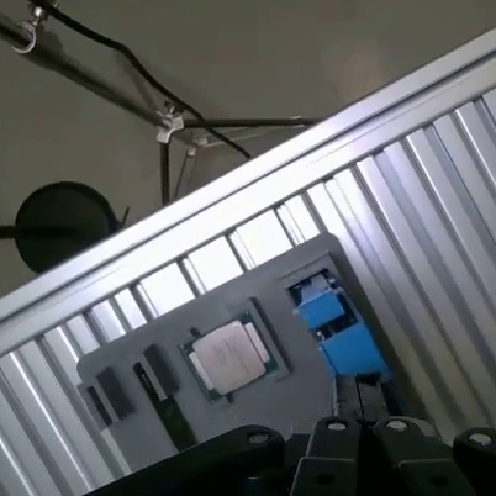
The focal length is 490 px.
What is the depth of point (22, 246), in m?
1.136
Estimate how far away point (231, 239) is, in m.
0.355
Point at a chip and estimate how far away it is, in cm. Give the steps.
Position in the image: (231, 354)
Opposite edges: (197, 373), (261, 341)
Span in the image = √((261 − 197)² + (373 − 341)²) = 72 px
True span ≈ 5.0 cm
Depth = focal length × true span ÷ span in the image = 490 × 5.0 ÷ 72 = 34.0 cm
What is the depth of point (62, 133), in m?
1.183
